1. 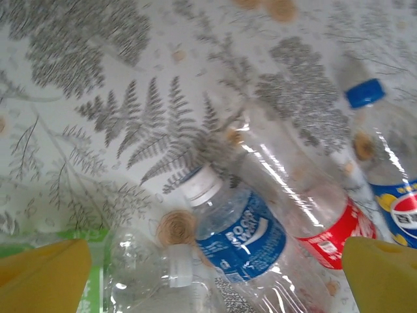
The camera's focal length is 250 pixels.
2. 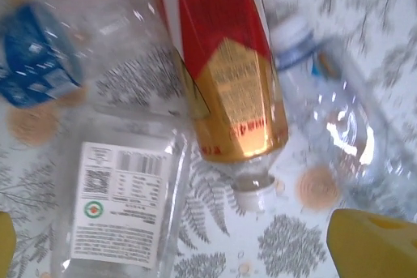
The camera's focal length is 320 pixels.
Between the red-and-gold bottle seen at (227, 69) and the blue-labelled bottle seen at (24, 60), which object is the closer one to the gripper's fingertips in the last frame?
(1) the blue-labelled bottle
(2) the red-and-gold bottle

(2) the red-and-gold bottle

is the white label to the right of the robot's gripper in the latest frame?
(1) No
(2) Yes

(1) No

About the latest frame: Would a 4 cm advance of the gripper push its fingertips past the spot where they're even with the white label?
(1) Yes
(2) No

(2) No

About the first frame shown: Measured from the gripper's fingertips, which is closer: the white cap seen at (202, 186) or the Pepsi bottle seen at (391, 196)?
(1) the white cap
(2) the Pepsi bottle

(1) the white cap

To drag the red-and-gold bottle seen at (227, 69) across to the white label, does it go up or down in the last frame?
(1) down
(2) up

(1) down

